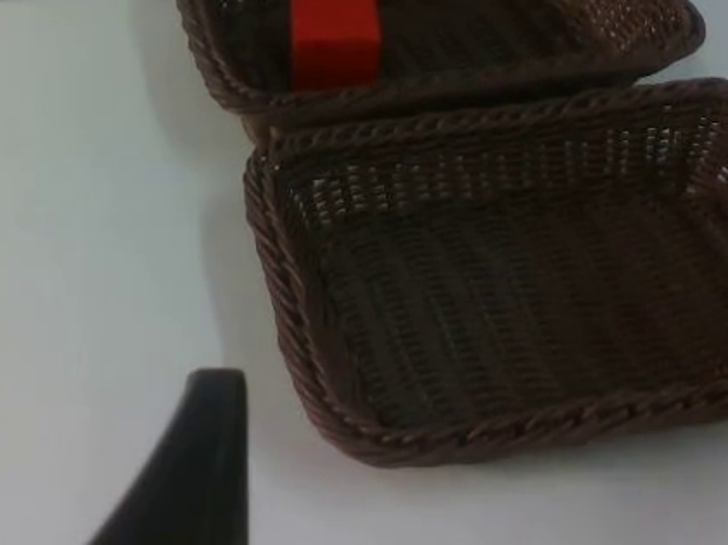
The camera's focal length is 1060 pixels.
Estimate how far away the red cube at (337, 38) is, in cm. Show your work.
Actual span ≈ 5.0 cm
Edge pixels: (291, 38), (379, 38)
Span in pixels = 379 − 291 = 88 px
Depth = focal length × actual span ÷ span in pixels = 1060 × 5.0 ÷ 88 = 60.2 cm
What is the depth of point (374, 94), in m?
0.56
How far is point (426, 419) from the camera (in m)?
0.48
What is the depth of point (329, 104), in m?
0.56
